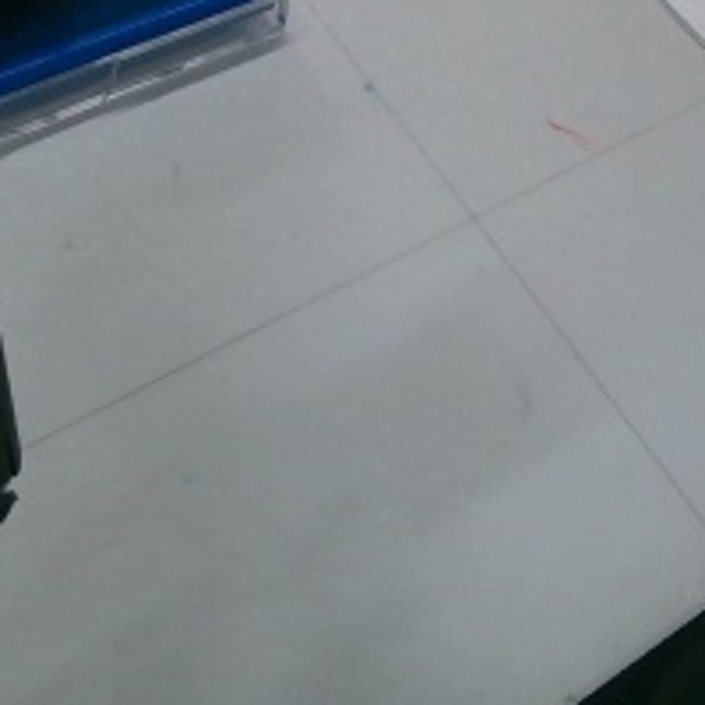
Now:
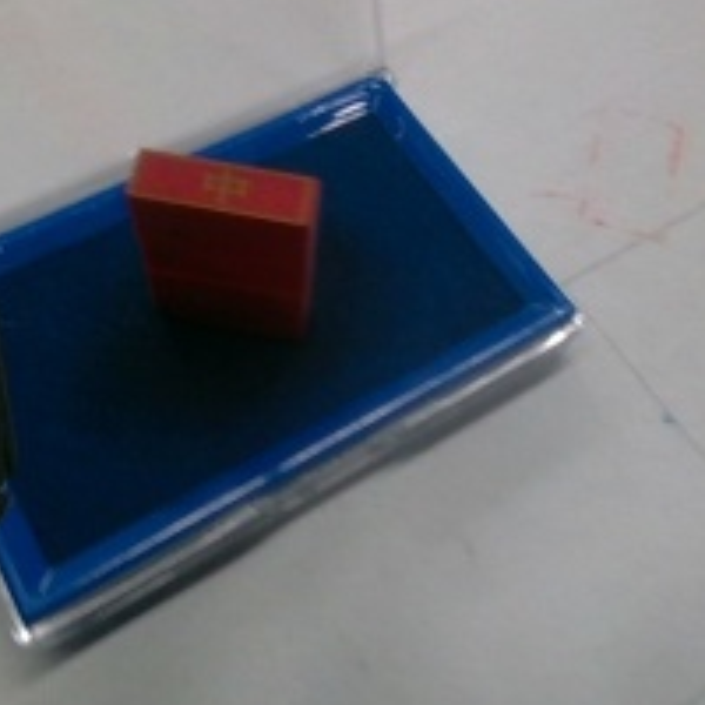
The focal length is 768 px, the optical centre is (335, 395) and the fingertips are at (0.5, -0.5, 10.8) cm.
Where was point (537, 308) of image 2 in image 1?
out of view
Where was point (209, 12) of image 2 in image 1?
out of view
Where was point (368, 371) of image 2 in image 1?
[95, 16]
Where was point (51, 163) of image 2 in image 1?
out of view
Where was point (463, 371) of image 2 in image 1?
[180, 20]
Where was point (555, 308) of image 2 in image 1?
out of view
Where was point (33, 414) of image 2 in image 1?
out of view
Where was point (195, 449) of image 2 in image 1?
out of view
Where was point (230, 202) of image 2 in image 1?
out of view
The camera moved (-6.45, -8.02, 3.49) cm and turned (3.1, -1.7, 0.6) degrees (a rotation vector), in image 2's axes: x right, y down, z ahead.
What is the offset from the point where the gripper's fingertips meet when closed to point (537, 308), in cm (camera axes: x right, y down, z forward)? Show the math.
In image 1: out of view, so can't triangulate
Estimated depth ≈ 17.4 cm
Right of the camera = (x - centre x) × depth / focal length = (537 - 335) × 17.4 / 768 = 4.6 cm
Down from the camera = (y - centre y) × depth / focal length = (308 - 395) × 17.4 / 768 = -2.0 cm
Offset = (right, down, depth) - fingertips = (4.6, -2.0, 17.4) - (0.5, -0.5, 10.8) = (4.1, -1.5, 6.6) cm
Between the fingers? no
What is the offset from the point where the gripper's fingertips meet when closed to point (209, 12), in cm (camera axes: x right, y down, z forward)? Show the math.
In image 1: out of view, so can't triangulate
Estimated depth ≈ 22.9 cm
Right of the camera = (x - centre x) × depth / focal length = (209 - 335) × 22.9 / 768 = -3.8 cm
Down from the camera = (y - centre y) × depth / focal length = (12 - 395) × 22.9 / 768 = -11.4 cm
Offset = (right, down, depth) - fingertips = (-3.8, -11.4, 22.9) - (0.5, -0.5, 10.8) = (-4.3, -10.9, 12.1) cm
Between the fingers? no
